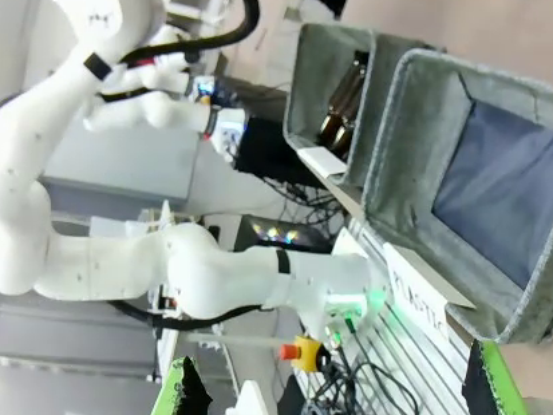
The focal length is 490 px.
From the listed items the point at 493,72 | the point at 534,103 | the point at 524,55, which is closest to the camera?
the point at 493,72

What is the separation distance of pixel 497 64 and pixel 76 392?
321.5 cm

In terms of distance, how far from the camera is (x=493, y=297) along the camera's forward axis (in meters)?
0.471

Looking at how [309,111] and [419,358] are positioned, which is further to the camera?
[309,111]

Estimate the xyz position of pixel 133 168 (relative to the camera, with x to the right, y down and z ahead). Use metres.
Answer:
(-1.769, -0.501, 5.867)

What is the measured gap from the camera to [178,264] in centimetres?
84.4

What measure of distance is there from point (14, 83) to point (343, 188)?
508.1 centimetres

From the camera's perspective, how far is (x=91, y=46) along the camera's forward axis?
0.572 m

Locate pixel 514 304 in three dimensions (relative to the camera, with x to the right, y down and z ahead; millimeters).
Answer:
(238, 95, 443)

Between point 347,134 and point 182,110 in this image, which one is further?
point 182,110

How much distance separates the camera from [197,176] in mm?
6296

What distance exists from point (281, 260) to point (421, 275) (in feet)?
1.487

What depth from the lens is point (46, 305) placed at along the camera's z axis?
354.2 centimetres

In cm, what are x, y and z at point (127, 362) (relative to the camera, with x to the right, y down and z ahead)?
(-111.2, 111.5, 337.0)

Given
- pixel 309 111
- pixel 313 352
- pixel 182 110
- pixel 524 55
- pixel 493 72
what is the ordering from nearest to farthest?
pixel 493 72, pixel 524 55, pixel 309 111, pixel 313 352, pixel 182 110

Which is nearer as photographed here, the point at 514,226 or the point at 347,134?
the point at 514,226

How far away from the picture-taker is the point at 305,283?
0.925 m

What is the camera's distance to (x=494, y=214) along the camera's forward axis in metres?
0.498

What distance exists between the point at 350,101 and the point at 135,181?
548.0 cm

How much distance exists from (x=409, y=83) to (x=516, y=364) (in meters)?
0.340

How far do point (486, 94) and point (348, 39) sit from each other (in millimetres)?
328

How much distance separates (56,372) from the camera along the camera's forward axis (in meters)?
3.022

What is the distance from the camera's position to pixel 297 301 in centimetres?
94.0
